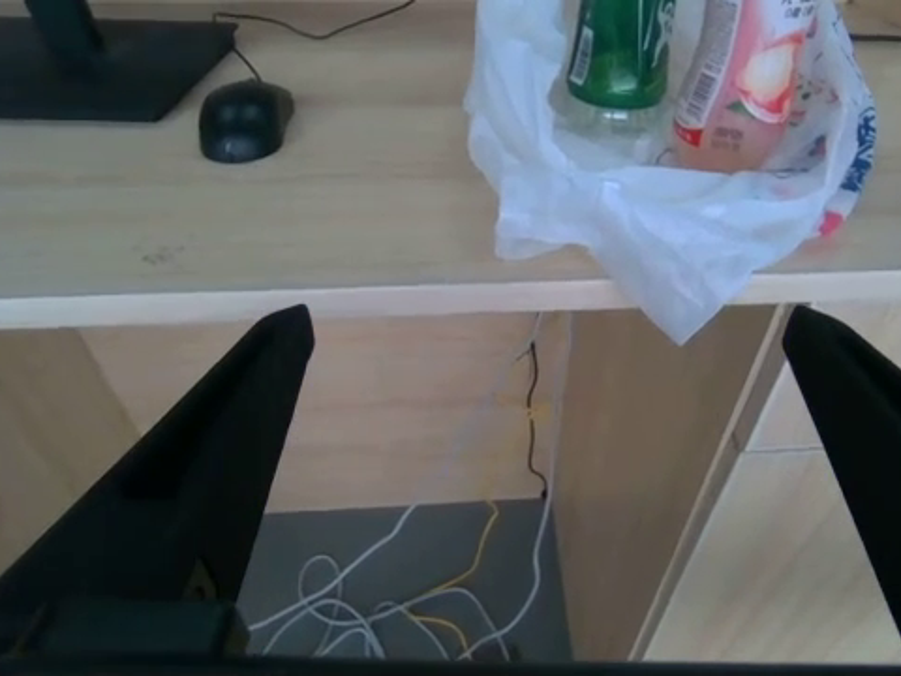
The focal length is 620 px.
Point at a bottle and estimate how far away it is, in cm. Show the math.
Position in the image: (740, 83)
Edge pixels: (692, 69), (792, 94)
Size in the image = √((792 − 692)² + (94 − 69)²) = 103 px
Actual size ≈ 5.6 cm
Distance from the camera = focal length × actual size / size in the image = 620 × 5.6 / 103 = 33.7 cm
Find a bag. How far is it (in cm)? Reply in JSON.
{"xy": [682, 228], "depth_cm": 25.7}
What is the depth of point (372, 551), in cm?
113.9
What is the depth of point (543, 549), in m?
1.145
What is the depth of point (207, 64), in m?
0.469
